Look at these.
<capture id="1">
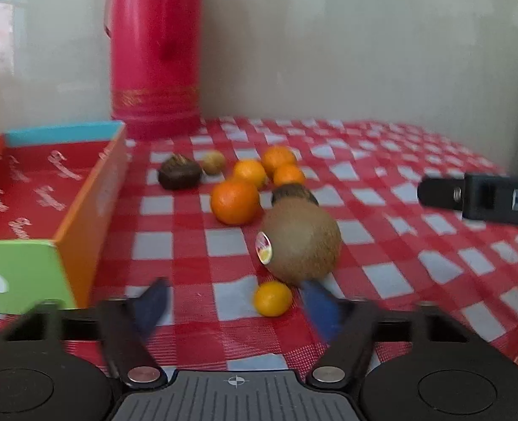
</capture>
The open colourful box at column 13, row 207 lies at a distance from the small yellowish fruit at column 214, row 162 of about 22 cm.
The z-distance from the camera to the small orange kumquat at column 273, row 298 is 17 cm.
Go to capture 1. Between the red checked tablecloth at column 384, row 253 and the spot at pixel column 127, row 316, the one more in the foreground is the spot at pixel column 127, row 316.
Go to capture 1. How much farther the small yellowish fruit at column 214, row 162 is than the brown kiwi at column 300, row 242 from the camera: 15 cm.
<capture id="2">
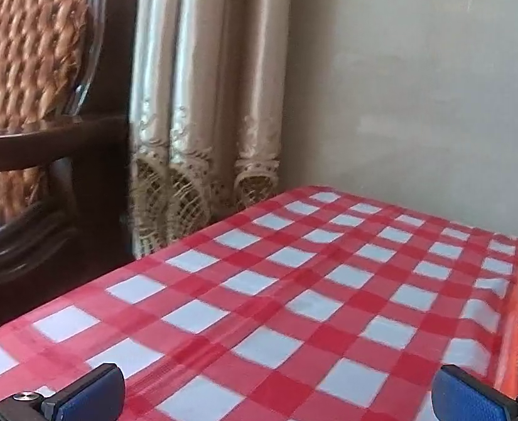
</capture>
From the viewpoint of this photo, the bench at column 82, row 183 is 66 cm away.
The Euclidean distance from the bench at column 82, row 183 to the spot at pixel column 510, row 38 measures 62 cm.
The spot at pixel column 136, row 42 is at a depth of 63 cm.
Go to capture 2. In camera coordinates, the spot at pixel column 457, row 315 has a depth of 32 cm.
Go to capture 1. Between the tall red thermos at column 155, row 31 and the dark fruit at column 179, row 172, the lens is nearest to the dark fruit.
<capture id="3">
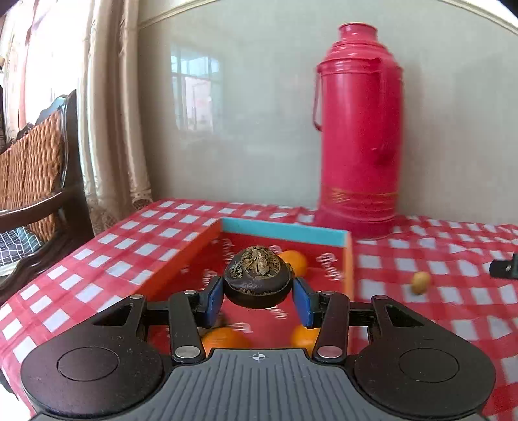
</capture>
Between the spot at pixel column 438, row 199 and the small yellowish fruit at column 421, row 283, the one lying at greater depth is the spot at pixel column 438, row 199.
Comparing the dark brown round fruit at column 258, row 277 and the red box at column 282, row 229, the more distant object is the red box.
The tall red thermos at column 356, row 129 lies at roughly 31 cm from the camera.
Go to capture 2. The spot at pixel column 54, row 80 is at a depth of 68 cm.
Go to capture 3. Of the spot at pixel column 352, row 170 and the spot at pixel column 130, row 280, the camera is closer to the spot at pixel column 130, row 280.
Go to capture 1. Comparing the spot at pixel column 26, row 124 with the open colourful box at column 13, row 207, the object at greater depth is the spot at pixel column 26, row 124.
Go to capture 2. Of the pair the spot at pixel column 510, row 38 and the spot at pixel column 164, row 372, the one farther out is the spot at pixel column 510, row 38.
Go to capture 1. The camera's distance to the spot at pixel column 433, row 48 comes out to 62 cm.
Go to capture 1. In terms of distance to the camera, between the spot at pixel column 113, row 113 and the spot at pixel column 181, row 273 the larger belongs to the spot at pixel column 113, row 113.
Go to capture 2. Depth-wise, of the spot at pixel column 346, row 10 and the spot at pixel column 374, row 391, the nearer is the spot at pixel column 374, row 391.
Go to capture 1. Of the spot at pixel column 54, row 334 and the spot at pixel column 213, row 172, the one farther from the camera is the spot at pixel column 213, row 172.
